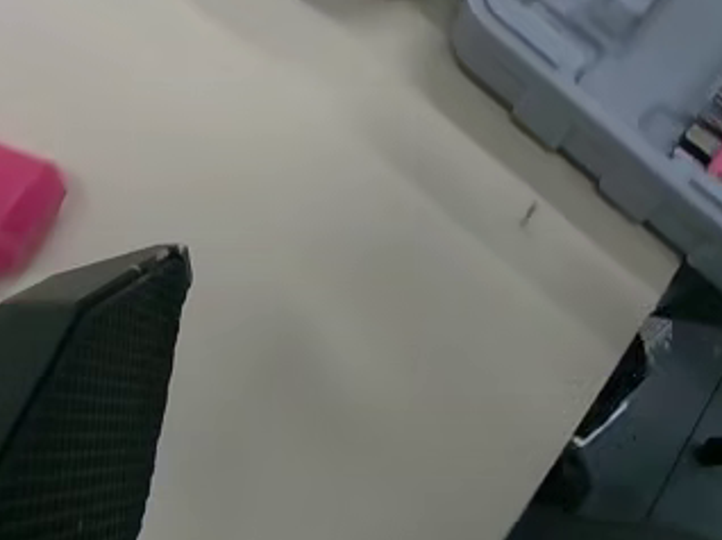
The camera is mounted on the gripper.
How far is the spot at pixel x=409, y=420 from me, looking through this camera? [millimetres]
around 171 mm
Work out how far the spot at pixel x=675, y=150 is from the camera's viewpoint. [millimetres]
around 194 mm
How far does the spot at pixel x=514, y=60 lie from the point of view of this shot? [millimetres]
around 187 mm
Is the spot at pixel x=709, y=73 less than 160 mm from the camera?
no
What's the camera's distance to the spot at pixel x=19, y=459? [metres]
around 0.065 m
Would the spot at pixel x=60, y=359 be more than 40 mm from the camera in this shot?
yes
